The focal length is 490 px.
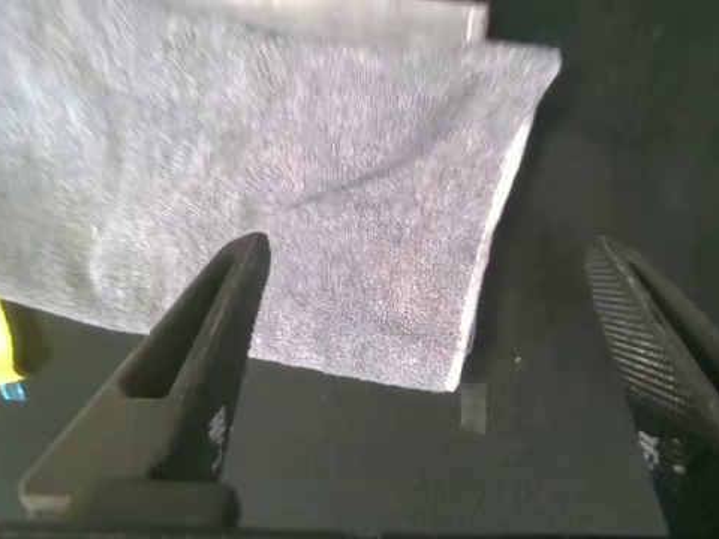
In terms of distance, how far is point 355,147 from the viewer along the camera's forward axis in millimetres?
234

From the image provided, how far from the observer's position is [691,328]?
8.9 centimetres

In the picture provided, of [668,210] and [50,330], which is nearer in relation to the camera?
[668,210]

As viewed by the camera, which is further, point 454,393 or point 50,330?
point 50,330

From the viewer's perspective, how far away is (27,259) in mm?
298

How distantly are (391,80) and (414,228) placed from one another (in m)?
0.069

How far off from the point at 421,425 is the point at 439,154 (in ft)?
0.501

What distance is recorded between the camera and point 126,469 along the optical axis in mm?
66

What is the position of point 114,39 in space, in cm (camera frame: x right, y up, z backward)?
(-12.1, 11.4, -24.7)

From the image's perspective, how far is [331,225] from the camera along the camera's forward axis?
0.249m

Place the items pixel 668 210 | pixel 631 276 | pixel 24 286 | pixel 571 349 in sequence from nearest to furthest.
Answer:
pixel 631 276 → pixel 668 210 → pixel 571 349 → pixel 24 286

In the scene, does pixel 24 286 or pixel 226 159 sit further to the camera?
pixel 24 286

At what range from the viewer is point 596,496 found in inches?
10.36

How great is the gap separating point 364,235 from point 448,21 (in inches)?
4.10

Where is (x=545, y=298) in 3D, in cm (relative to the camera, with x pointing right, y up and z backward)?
(9.4, -1.5, -24.0)

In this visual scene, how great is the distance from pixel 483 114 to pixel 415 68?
0.121ft

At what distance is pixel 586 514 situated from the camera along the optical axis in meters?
0.268

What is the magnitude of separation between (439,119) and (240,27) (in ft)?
0.335

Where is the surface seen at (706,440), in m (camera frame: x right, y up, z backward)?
(0.055, -0.027, -0.073)

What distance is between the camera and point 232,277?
0.339ft

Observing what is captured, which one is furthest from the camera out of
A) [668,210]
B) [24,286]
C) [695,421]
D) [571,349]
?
[24,286]

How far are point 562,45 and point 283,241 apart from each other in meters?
0.161

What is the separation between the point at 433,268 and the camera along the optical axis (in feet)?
0.796
